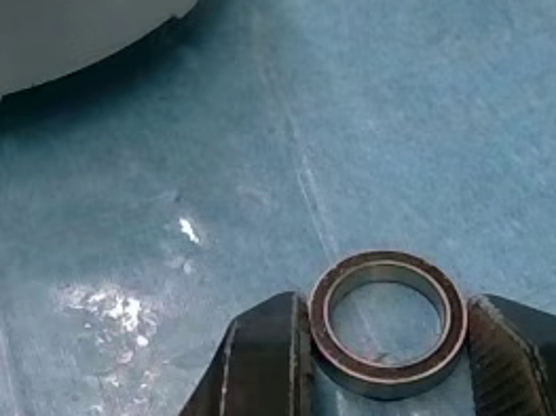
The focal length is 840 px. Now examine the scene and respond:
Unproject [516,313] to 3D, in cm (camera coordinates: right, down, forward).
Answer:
(2.6, 1.2, 9.2)

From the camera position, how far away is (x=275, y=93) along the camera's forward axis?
13.6 centimetres

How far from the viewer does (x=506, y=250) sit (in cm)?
11.4

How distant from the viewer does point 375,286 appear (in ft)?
0.368

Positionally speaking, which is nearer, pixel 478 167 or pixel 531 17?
pixel 478 167

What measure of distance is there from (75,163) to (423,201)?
0.053 meters

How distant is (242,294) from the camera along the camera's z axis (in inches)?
4.38

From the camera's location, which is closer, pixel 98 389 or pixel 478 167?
pixel 98 389

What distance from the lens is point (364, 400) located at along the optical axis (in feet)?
0.327

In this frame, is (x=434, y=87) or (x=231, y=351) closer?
(x=231, y=351)

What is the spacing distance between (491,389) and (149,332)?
4.4cm

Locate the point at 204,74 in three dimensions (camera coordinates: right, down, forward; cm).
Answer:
(-1.2, -2.2, 14.0)

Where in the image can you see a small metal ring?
(390,265)

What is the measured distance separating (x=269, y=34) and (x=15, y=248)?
0.058m

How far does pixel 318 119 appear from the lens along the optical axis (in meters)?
0.132

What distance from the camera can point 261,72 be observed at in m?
0.140

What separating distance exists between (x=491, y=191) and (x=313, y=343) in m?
0.038

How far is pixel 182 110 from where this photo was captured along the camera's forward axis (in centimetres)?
13.5
